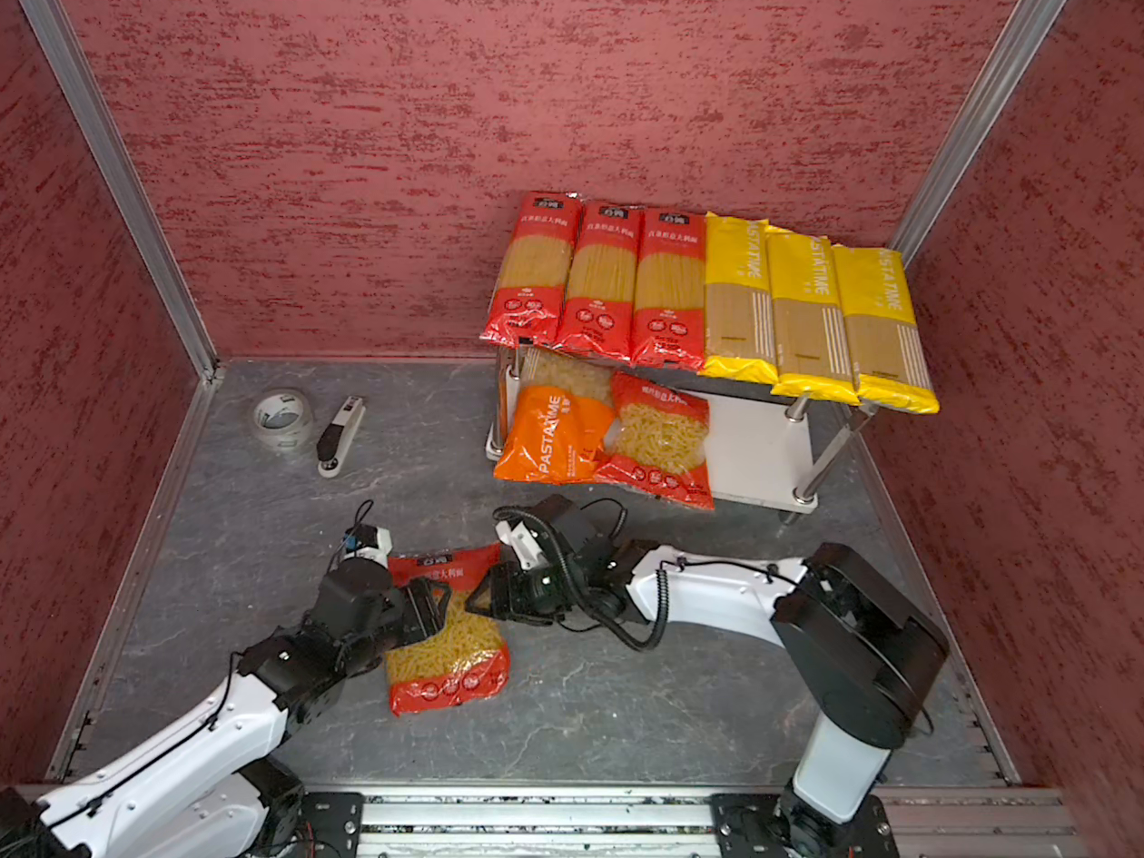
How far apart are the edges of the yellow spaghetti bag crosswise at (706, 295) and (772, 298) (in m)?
0.077
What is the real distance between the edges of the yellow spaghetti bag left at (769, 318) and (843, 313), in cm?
8.6
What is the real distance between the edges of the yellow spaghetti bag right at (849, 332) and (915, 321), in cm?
8.0
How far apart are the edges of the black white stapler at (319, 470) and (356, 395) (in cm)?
14.2
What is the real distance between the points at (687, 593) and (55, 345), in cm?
82.1
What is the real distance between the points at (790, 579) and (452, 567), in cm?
48.7
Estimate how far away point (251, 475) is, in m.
1.074
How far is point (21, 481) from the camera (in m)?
0.785
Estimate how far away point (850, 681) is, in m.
0.470
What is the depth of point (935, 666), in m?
0.495
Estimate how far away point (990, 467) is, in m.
0.887
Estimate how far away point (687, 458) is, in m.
0.983
